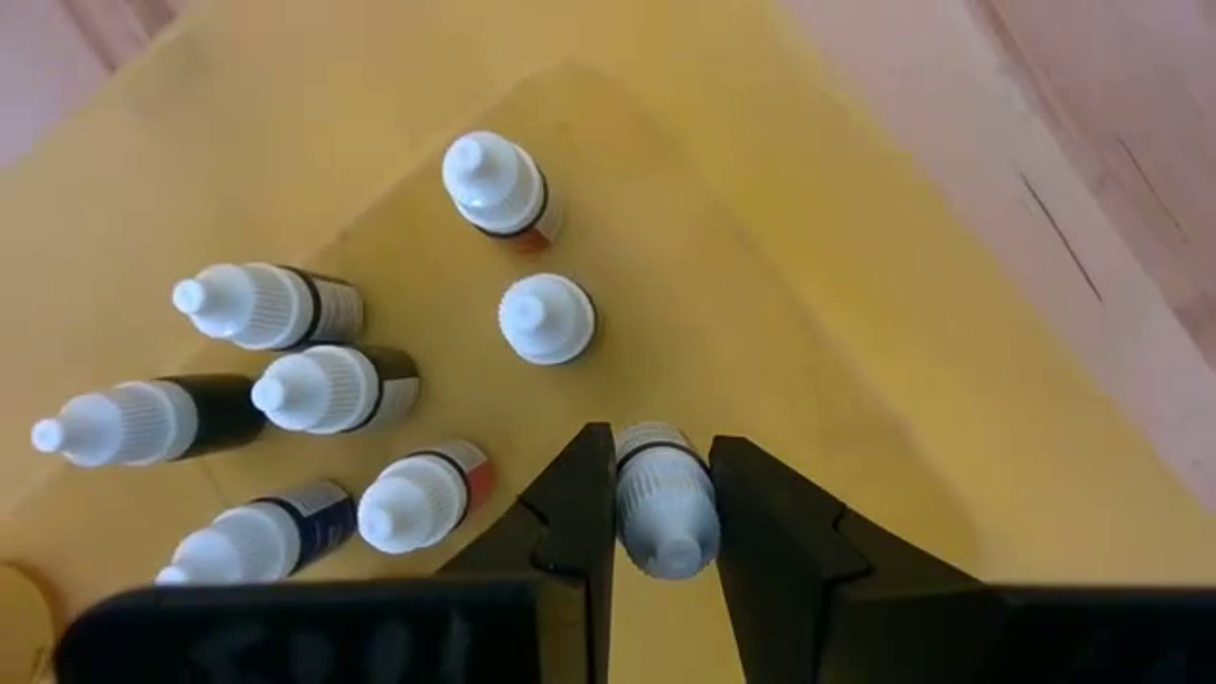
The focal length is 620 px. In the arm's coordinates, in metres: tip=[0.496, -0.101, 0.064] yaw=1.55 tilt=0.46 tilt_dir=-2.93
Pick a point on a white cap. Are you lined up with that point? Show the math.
White cap: pixel (546, 312)
Going straight down, the gripper lands at: (670, 455)
Gap right in the picture ≈ -0.021 m
Gap up in the picture ≈ 0.025 m
Picture right, in the arm's axes = (cos(yaw), sin(yaw)) = (cos(1.55), sin(1.55)) = (0.021, 1.000)
Picture up, in the arm's axes = (-sin(yaw), cos(yaw)) = (-1.000, 0.021)
Move = gap right * picture right + gap up * picture up = -0.021 * (0.021, 1.000) + 0.025 * (-1.000, 0.021) = (-0.025, -0.020) m
Target = tip + move = (0.496, -0.101) + (-0.025, -0.020) = (0.471, -0.121) m
Distance to move = sqrt((-0.025)^2 + (-0.020)^2) = 0.032 m
Lined up (within 0.02 m)? 0.032 >= 0.02, so no
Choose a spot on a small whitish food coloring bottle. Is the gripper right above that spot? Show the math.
Small whitish food coloring bottle: pixel (432, 487)
Going straight down, the gripper lands at: (670, 455)
Gap right in the picture ≈ -0.045 m
Gap up in the picture ≈ -0.007 m
Picture right, in the arm's axes = (cos(yaw), sin(yaw)) = (cos(1.55), sin(1.55)) = (0.021, 1.000)
Picture up, in the arm's axes = (-sin(yaw), cos(yaw)) = (-1.000, 0.021)
Move = gap right * picture right + gap up * picture up = -0.045 * (0.021, 1.000) + (-0.007) * (-1.000, 0.021) = (0.006, -0.045) m
Target = tip + move = (0.496, -0.101) + (0.006, -0.045) = (0.502, -0.146) m
Distance to move = sqrt(0.006^2 + (-0.045)^2) = 0.045 m
Lined up (within 0.02 m)? 0.045 >= 0.02, so no
